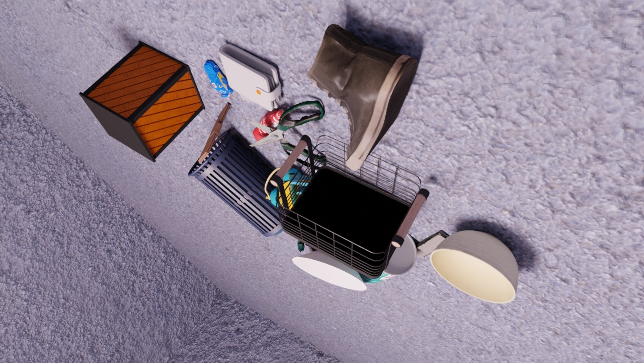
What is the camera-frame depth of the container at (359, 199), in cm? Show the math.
Edges: (273, 175), (404, 240)
Actual size across the view ≈ 25.6 cm
Size in the image = √((404 - 273)² + (240 - 175)²) = 146 px
Focal length ≈ 460 px
Distance = focal length · actual size / size in the image = 460 · 25.6 / 146 = 80.7 cm
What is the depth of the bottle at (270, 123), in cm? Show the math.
Edges: (279, 108), (256, 140)
Actual size across the view ≈ 7.6 cm
Size in the image = √((279 - 256)² + (140 - 108)²) = 39 px
Distance = focal length · actual size / size in the image = 460 · 7.6 / 39 = 89.6 cm
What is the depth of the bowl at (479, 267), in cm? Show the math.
Edges: (432, 266), (518, 266)
Actual size across the view ≈ 14.7 cm
Size in the image = 518 - 432 = 86 px
Distance = focal length · actual size / size in the image = 460 · 14.7 / 86 = 78.6 cm
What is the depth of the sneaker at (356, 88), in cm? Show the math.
Edges: (399, 53), (349, 168)
Actual size across the view ≈ 17.6 cm
Size in the image = √((399 - 349)² + (168 - 53)²) = 125 px
Distance = focal length · actual size / size in the image = 460 · 17.6 / 125 = 64.8 cm
